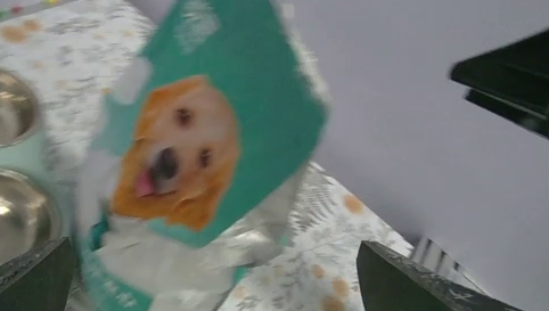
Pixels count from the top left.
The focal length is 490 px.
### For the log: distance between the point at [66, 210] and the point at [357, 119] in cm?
50.2 cm

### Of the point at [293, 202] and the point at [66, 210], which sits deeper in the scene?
The point at [66, 210]

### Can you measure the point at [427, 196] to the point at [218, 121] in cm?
59.7 cm

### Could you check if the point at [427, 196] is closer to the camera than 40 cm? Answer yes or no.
No

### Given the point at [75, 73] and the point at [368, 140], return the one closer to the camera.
The point at [75, 73]

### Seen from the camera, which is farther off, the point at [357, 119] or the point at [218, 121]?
The point at [357, 119]

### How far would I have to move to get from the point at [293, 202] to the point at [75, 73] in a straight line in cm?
51.2 cm

